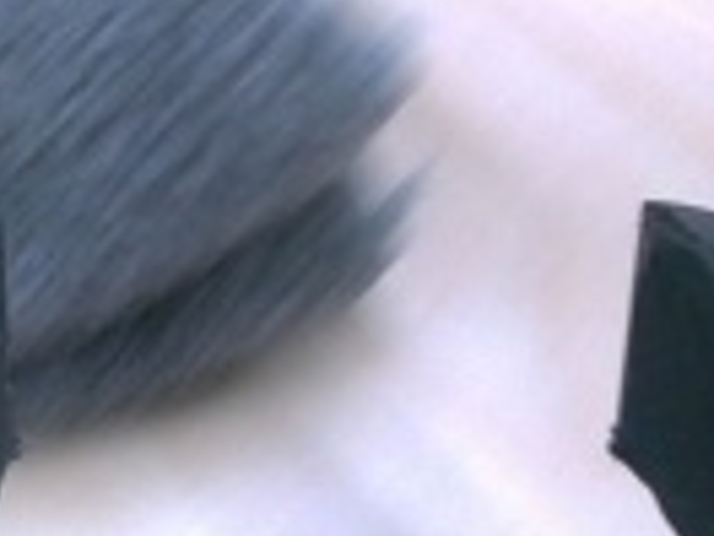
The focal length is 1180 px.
Operator: Give the depth of the surface at (56, 403) relative to the camera. (Unit: inches)
Robot: About 6.0 inches.
Operator: Give the depth of the surface at (419, 273) relative to the camera. (Unit: inches)
Robot: About 6.8 inches.
Operator: Give the depth of the surface at (516, 338) relative to the camera. (Unit: inches)
Robot: About 6.6 inches.
Operator: Give the depth of the surface at (202, 381) relative to the camera. (Unit: inches)
Robot: About 6.3 inches.
Operator: Give the depth of the surface at (684, 18) relative to the camera. (Unit: inches)
Robot: About 8.0 inches.
Operator: Give the depth of the surface at (159, 376) relative to the camera. (Unit: inches)
Robot: About 6.1 inches.
